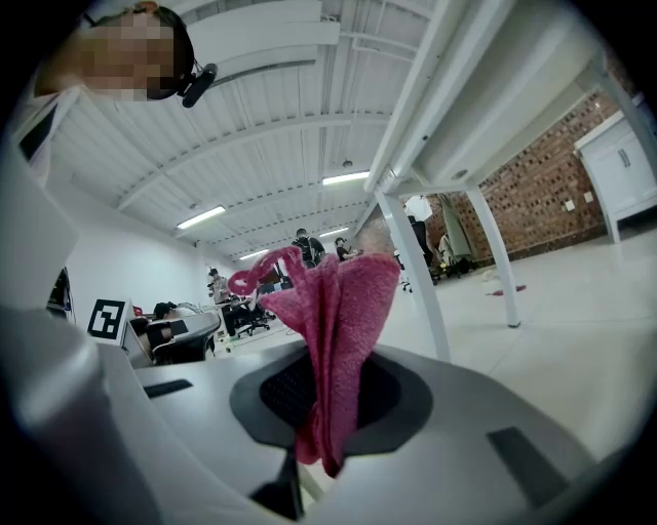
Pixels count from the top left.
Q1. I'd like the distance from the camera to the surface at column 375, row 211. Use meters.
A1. 4.830 m

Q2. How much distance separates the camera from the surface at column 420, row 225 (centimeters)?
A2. 222.1 cm

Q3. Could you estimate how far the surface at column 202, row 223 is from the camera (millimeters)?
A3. 3175 mm

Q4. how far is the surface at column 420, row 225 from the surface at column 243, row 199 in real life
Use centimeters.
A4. 370.5 cm

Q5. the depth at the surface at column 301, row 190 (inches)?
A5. 137.7 in

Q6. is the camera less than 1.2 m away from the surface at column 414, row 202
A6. No

